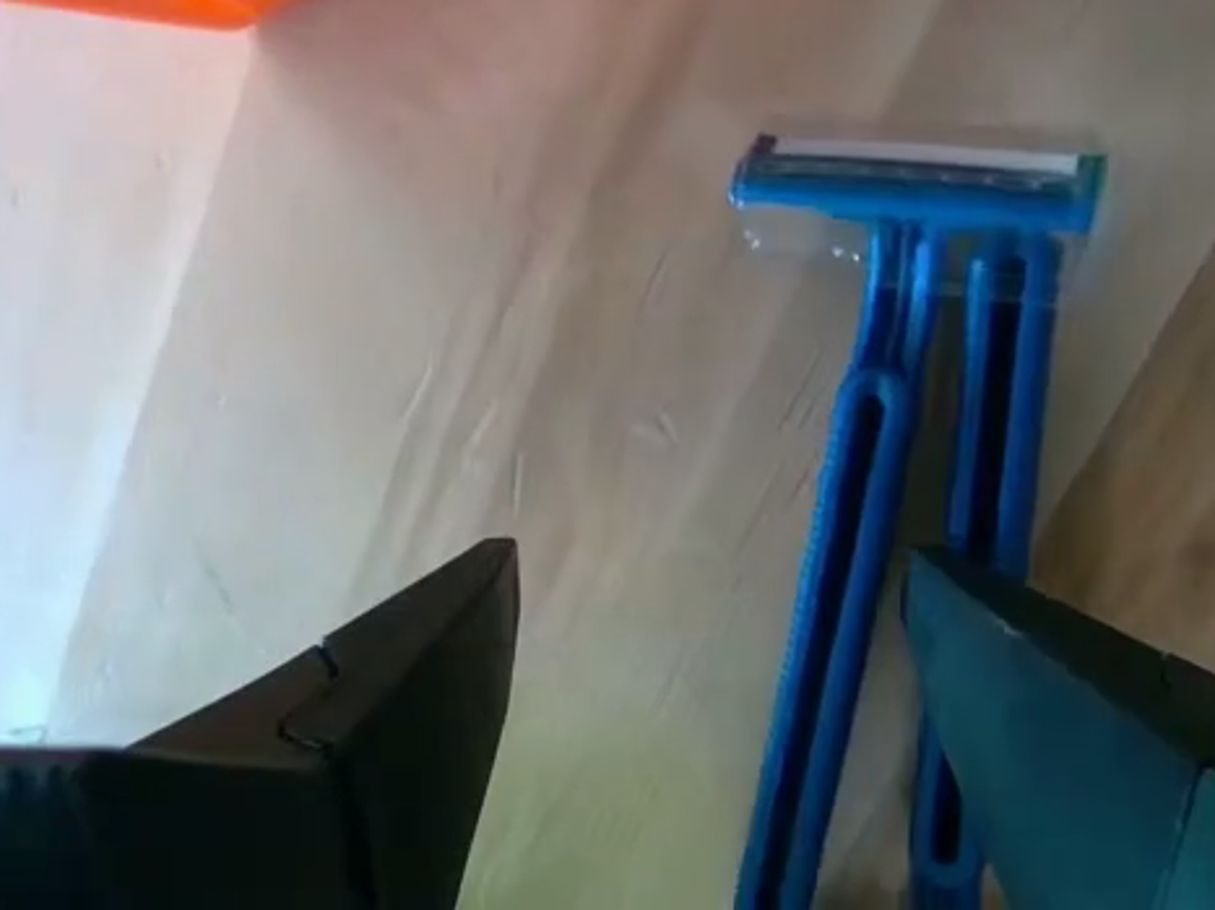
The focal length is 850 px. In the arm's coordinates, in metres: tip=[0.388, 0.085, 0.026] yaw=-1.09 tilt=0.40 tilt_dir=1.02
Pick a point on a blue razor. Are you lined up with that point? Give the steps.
Blue razor: at (883, 466)
Spot straight below the gripper: (722, 582)
Offset right in the picture ~ 0.021 m
Offset up in the picture ~ 0.017 m
Picture right, in the arm's axes = (cos(yaw), sin(yaw)) = (cos(-1.09), sin(-1.09)) = (0.462, -0.887)
Picture up, in the arm's axes = (-sin(yaw), cos(yaw)) = (0.887, 0.462)
Move = offset right * picture right + offset up * picture up = 0.021 * (0.462, -0.887) + 0.017 * (0.887, 0.462) = (0.025, -0.011) m
Goal = tip + move = (0.388, 0.085) + (0.025, -0.011) = (0.413, 0.074) m
Distance to move = sqrt(0.025**2 + (-0.011)**2) = 0.027 m
Lined up (within 0.02 m)? 0.027 >= 0.02, so no
